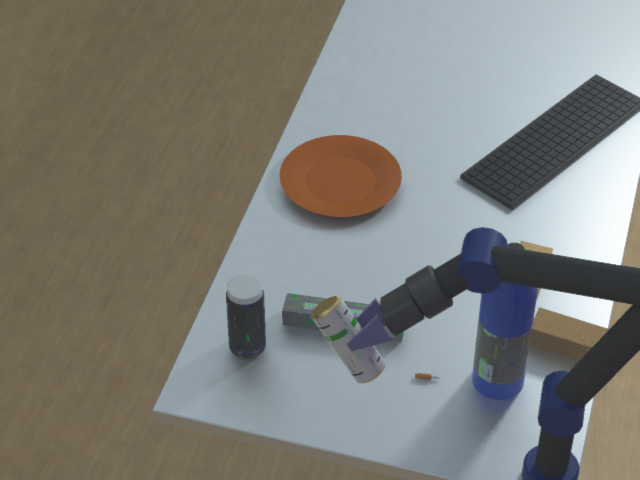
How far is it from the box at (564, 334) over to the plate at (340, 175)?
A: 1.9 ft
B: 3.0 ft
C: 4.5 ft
A
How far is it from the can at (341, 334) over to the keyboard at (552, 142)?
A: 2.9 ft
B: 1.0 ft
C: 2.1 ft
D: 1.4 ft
A
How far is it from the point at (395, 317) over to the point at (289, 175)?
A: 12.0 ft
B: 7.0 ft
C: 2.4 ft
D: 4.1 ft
C
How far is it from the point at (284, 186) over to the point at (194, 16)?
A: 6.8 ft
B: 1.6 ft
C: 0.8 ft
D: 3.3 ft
A
